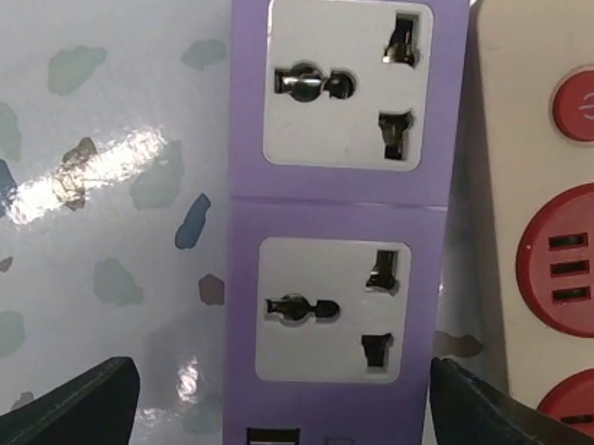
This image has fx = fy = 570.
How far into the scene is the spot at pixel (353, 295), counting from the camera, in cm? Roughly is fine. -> Roughly 13 cm.
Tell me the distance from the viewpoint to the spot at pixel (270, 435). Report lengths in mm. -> The camera is 131 mm from the spot at pixel (270, 435).
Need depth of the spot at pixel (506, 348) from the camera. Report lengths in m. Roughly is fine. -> 0.13 m or so.
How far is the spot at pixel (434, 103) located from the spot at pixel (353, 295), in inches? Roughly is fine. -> Best guess: 2 in.
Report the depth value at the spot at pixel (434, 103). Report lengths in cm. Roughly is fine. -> I'd say 12 cm.
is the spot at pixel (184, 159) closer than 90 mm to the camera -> Nope.
